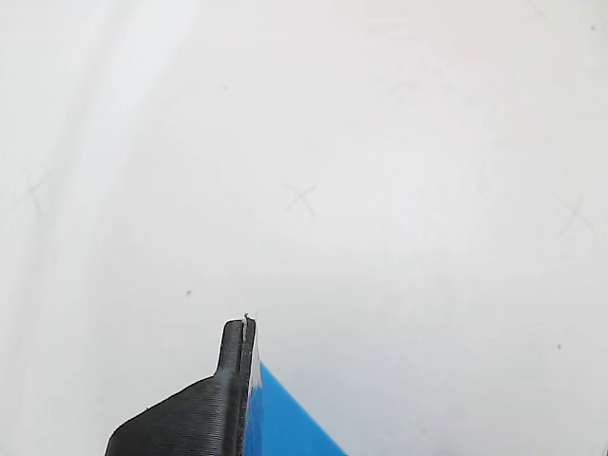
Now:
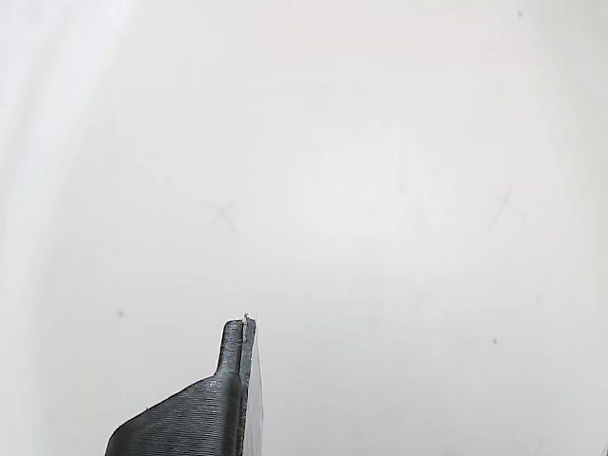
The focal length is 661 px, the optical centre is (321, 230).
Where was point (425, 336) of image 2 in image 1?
[493, 336]
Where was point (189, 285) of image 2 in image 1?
[262, 267]
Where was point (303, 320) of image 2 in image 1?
[377, 311]
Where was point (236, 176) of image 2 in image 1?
[315, 161]
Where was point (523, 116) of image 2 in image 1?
[593, 129]
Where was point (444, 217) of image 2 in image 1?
[517, 220]
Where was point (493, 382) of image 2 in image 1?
[554, 385]
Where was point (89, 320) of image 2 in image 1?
[153, 295]
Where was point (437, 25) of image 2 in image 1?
[515, 32]
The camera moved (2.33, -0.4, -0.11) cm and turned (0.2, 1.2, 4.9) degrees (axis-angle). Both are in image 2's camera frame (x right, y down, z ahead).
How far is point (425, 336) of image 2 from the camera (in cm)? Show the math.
Match in image 1: (493, 336)
Lens distortion: too large to triangulate
Estimated depth ≈ 22.6 cm
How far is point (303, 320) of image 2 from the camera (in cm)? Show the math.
Match in image 1: (377, 311)
Lens distortion: small
Corrected for the turn = (377, 311) rotated by (-0.2, -1.2, -4.9) degrees = (370, 309)
Disparity in x = 370 − 303 = 67 px
Pixels from centre = 370 − 321 = 49 px
Depth = (focal length × move right − pixels from centre × move ahead) ÷ disparity = (661 × 2.33 − 49 × (-0.11)) ÷ 67 = (1540.13 − (-5.39)) ÷ 67 = 1545.52 ÷ 67 = 23.1 cm
